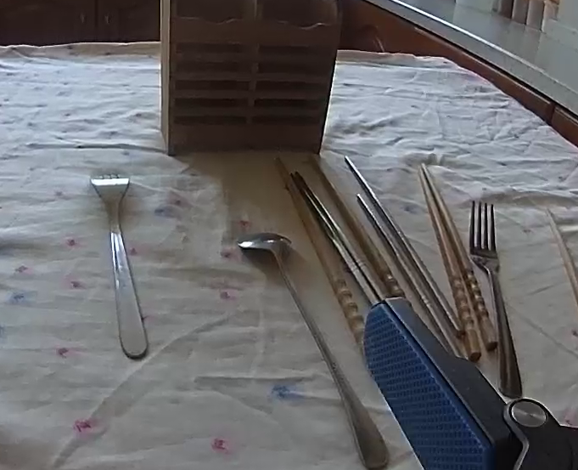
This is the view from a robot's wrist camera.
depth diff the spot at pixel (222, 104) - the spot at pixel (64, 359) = 8 inches.
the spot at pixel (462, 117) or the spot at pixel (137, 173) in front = The spot at pixel (137, 173).
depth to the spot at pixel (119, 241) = 12 inches.
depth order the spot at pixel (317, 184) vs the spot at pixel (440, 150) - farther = The spot at pixel (440, 150).
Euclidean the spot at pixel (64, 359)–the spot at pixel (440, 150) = 16 inches.
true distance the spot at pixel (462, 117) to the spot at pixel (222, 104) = 14 inches.
